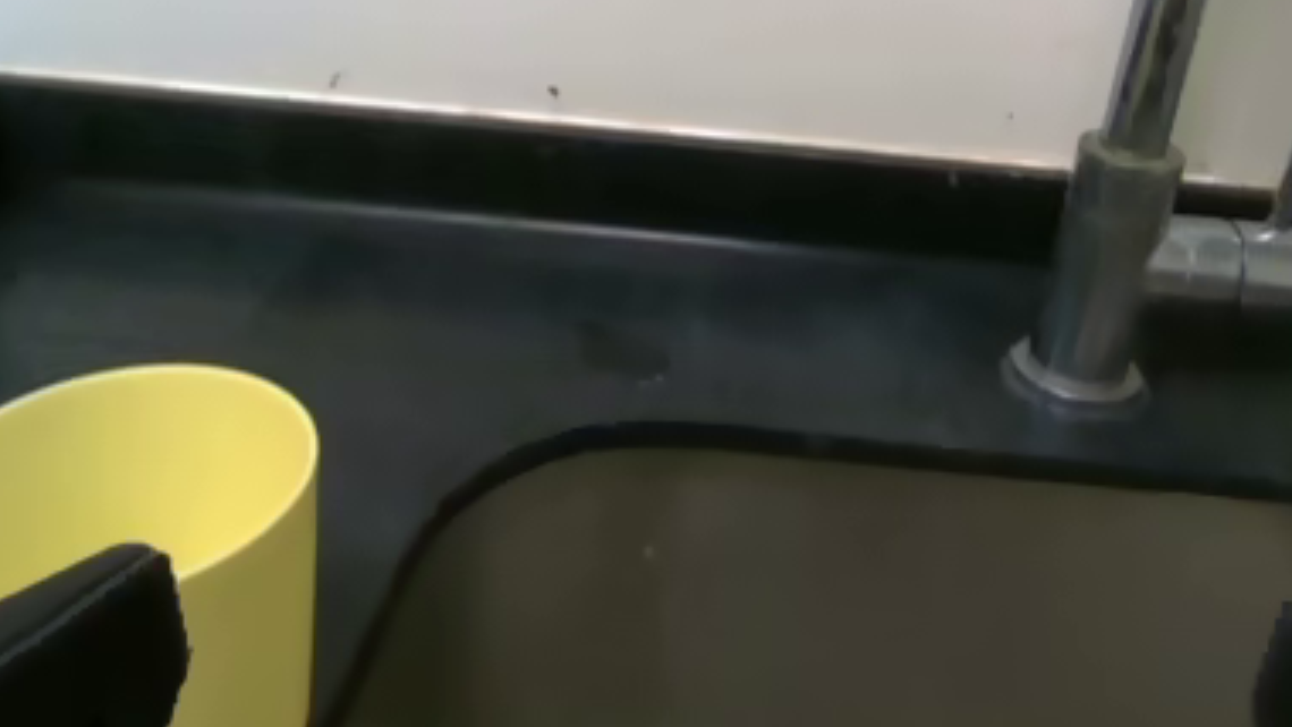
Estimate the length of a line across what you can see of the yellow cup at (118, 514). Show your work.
Actual span ≈ 9.4 cm
Edge pixels: (14, 401), (305, 716)
Apparent span = √((305 − 14)² + (716 − 401)²) = 429 px
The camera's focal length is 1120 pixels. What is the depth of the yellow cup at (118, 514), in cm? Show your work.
Distance = focal length × actual span / apparent span = 1120 × 9.4 / 429 = 24.5 cm
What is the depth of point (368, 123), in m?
0.491
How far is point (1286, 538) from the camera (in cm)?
38.3
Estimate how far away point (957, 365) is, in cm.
42.5
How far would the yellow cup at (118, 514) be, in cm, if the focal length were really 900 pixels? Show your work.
Distance = focal length × actual span / apparent span = 900 × 9.4 / 429 = 19.7 cm
